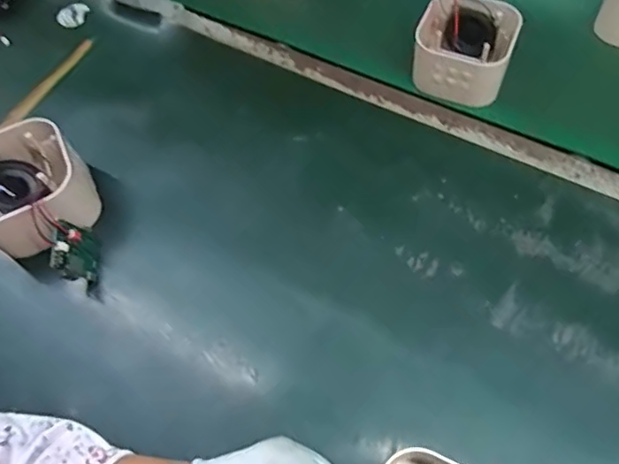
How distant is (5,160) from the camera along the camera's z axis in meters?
0.472

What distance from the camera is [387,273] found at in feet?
1.437

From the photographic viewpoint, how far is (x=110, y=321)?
1.444ft

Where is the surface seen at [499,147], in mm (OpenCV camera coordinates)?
(175, -78, 482)

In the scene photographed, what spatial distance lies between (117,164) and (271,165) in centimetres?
14.5

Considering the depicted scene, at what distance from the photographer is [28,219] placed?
1.417 feet

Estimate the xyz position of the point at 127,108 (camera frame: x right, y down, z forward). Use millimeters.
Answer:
(-174, -122, 537)

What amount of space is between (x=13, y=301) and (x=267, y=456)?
0.258m

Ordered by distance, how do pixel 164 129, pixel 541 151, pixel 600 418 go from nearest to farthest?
pixel 600 418 < pixel 541 151 < pixel 164 129

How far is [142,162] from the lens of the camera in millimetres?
513

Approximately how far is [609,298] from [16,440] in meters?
0.414

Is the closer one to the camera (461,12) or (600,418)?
(600,418)

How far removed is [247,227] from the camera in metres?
0.467

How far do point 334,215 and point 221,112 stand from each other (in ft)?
0.512

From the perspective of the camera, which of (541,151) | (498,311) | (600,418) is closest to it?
(600,418)

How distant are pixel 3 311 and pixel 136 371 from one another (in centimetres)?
12.4

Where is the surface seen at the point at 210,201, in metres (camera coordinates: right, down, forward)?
(-0.084, -0.028, 0.482)

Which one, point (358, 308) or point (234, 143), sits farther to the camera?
point (234, 143)

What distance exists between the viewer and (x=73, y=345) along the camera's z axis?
43.4 centimetres

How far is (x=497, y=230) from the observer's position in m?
0.440

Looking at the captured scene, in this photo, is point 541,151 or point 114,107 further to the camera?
point 114,107

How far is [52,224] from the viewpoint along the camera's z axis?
44.2 cm

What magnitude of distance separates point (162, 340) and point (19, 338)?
112mm
